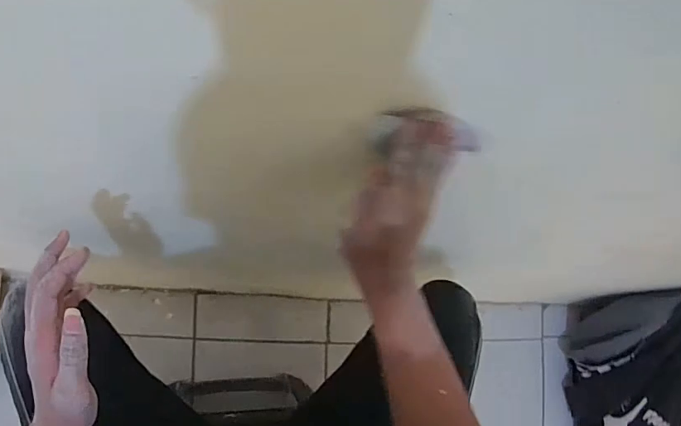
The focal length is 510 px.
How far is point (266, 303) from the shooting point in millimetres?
1111

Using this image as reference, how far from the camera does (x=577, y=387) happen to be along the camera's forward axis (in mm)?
1130

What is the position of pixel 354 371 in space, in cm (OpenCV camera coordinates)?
(2.4, 22.1, 69.2)

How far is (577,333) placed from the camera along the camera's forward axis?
3.943 feet

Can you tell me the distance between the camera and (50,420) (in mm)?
320

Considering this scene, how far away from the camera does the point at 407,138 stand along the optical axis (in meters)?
0.403

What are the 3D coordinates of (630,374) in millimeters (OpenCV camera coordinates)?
(727, 366, 1055)

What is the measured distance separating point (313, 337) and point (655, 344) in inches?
33.28

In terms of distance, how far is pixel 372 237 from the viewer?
45.7 centimetres

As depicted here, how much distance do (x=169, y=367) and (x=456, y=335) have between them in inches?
25.28

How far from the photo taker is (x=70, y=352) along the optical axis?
1.074 feet

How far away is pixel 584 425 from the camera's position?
3.670ft

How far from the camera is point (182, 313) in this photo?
1.079m

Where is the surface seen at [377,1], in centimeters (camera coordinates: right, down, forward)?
(2.5, -12.2, 27.9)
